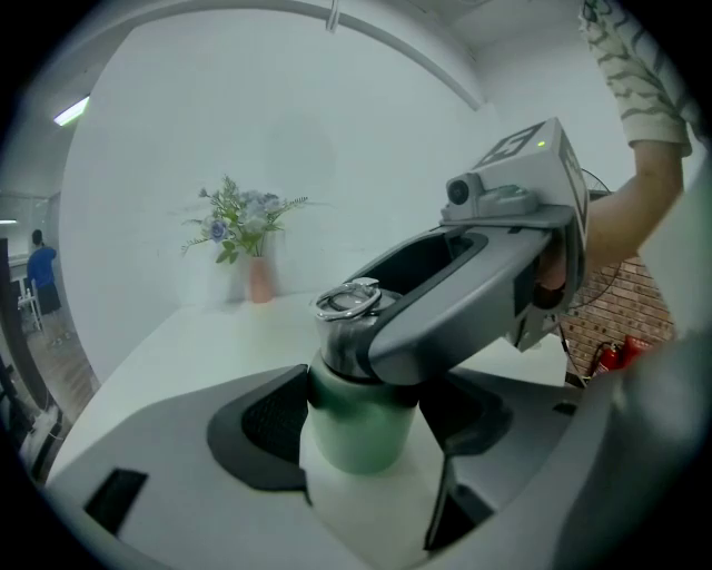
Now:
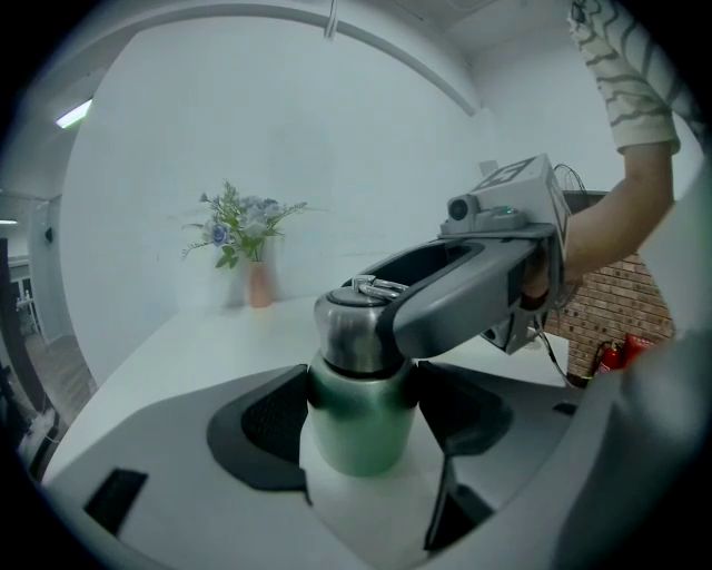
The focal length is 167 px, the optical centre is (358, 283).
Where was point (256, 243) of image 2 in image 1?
[256, 238]
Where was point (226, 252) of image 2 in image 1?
[226, 247]
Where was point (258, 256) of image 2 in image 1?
[259, 251]
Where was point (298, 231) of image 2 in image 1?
[299, 225]
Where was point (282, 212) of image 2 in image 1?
[282, 206]
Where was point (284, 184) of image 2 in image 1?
[284, 178]
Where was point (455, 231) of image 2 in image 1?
moved
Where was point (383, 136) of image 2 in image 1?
[385, 129]
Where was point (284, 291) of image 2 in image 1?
[284, 286]
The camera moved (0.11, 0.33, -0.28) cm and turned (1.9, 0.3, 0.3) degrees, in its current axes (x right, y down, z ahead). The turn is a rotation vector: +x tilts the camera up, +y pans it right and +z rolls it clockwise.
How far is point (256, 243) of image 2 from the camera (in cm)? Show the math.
Same point in image 1: (256, 238)
Lens distortion: too large to triangulate
Depth ≈ 35.0 cm
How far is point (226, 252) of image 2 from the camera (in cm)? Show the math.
Same point in image 1: (226, 247)
Lens distortion: too large to triangulate
Depth ≈ 35.3 cm
